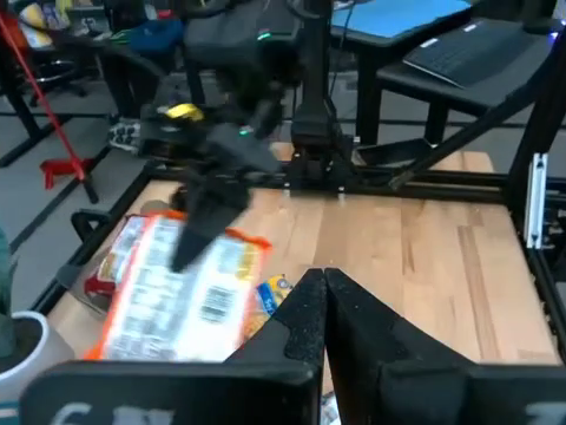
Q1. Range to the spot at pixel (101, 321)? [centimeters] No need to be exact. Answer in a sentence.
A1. The camera sees the spot at pixel (101, 321) at a depth of 56 centimeters.

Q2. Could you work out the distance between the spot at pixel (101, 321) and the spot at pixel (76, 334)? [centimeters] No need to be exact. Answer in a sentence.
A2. The actual distance between the spot at pixel (101, 321) and the spot at pixel (76, 334) is close to 4 centimeters.

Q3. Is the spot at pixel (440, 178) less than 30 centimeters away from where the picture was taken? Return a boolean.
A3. false

